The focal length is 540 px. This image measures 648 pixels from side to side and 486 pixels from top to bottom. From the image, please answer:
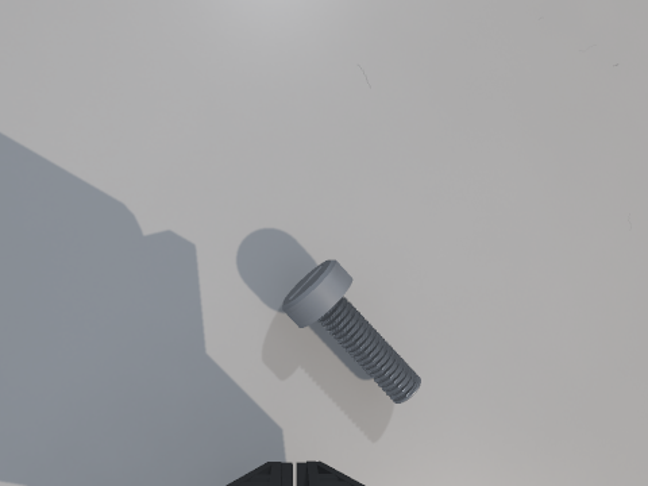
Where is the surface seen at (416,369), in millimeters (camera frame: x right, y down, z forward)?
(21, 29, 126)

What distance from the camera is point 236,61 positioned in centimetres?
12.2

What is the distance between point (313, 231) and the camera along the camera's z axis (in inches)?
4.83

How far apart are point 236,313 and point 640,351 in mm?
110

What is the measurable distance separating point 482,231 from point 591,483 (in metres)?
0.07

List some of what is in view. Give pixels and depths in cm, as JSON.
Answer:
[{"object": "bolt", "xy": [350, 328], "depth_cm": 11.0}]

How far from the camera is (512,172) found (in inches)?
5.71

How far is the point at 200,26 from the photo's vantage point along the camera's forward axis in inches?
4.74

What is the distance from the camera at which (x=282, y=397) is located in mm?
114

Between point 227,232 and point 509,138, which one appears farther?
point 509,138

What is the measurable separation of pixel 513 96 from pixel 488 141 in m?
0.02

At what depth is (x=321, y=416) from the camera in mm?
117

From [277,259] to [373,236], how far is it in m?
0.02

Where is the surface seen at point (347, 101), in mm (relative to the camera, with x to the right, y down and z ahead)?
(6, -34, 131)

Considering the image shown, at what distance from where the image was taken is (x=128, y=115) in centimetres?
11.2

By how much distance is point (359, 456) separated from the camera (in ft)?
0.39

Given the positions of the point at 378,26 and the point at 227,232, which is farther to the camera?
the point at 378,26
